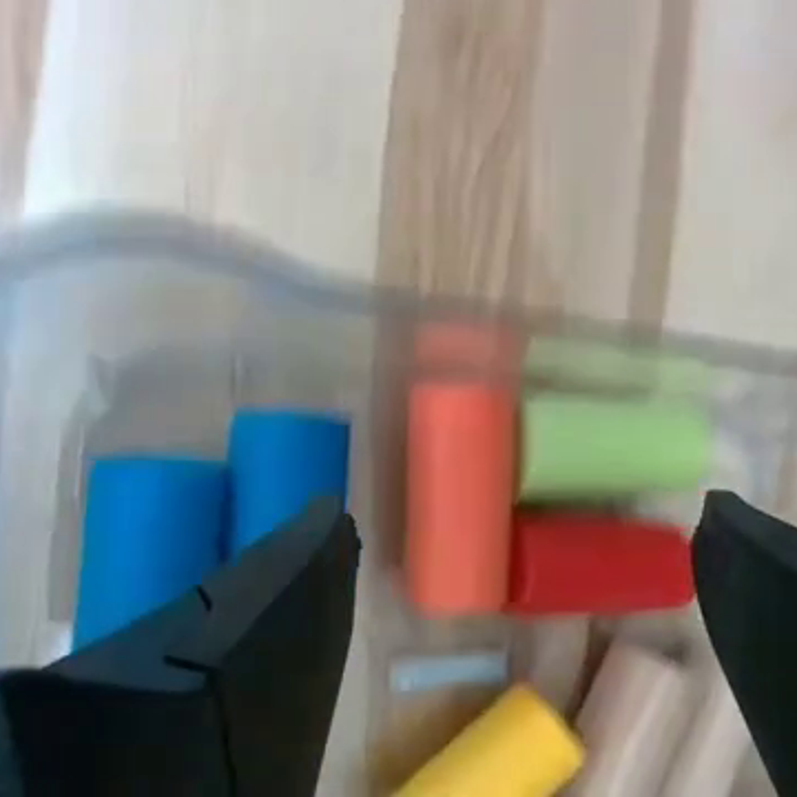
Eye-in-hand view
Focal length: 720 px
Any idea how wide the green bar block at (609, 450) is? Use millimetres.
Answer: 27
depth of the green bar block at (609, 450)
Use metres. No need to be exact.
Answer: 0.20
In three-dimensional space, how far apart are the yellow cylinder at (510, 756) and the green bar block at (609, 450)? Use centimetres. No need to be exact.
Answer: 9
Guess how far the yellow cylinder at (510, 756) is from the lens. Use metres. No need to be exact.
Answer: 0.20
